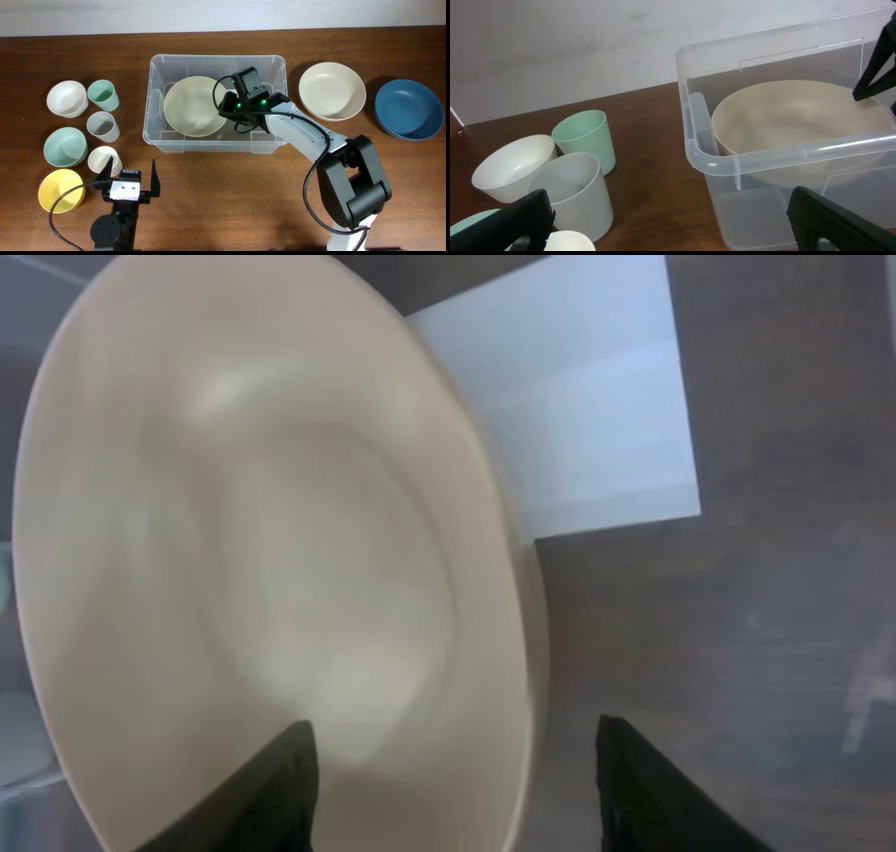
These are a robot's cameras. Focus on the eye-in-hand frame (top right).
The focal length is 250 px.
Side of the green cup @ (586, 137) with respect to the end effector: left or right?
For the green cup @ (586, 137), it's left.
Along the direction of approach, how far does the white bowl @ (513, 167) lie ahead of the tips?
Roughly 25.5cm.
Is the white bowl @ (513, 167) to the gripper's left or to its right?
Left.
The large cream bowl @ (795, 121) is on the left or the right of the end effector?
I'd say right.
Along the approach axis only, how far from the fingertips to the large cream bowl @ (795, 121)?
Still 25.1cm.
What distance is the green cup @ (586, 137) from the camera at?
The camera is 32.0cm from the green cup @ (586, 137).
